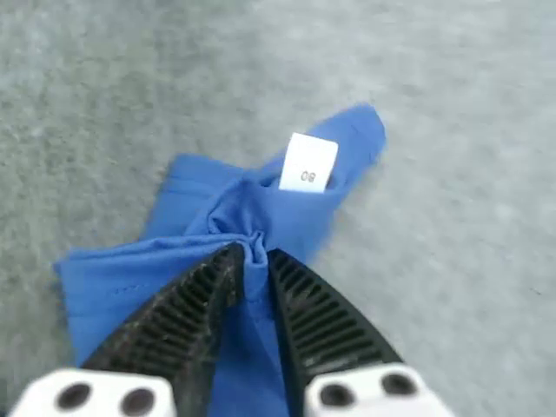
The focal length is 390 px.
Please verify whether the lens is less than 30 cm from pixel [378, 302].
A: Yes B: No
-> A: Yes
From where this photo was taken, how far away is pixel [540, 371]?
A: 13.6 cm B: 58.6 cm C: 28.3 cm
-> C: 28.3 cm
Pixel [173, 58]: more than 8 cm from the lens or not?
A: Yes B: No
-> A: Yes
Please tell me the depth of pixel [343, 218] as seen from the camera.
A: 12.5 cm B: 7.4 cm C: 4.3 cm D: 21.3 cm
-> D: 21.3 cm
